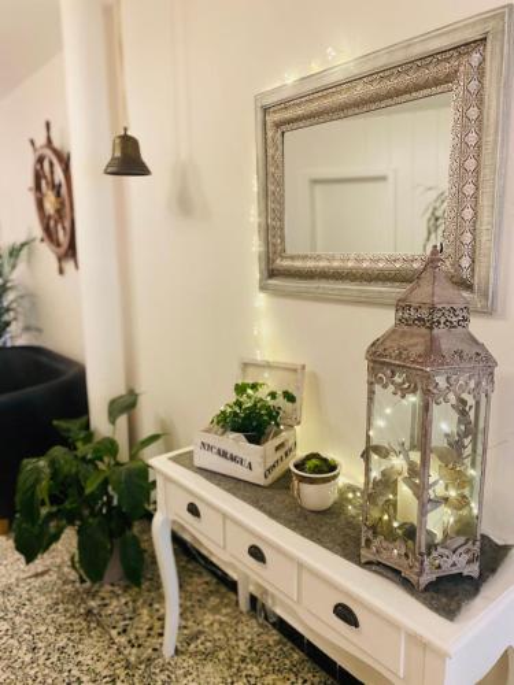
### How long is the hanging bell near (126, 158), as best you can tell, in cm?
Measured along its longest side, the hanging bell near (126, 158) is about 13.7 centimeters.

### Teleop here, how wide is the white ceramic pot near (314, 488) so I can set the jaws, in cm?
Width-wise, the white ceramic pot near (314, 488) comes in at 12.2 centimeters.

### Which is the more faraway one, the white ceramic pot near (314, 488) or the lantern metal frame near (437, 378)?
Of the white ceramic pot near (314, 488) and the lantern metal frame near (437, 378), the one sitting further away is the white ceramic pot.

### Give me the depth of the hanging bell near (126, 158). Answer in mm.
Looking through the camera, the hanging bell near (126, 158) is about 2163 millimeters away.

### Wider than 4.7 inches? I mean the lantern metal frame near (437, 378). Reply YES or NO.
YES

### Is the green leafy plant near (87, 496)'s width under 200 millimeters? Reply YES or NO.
NO

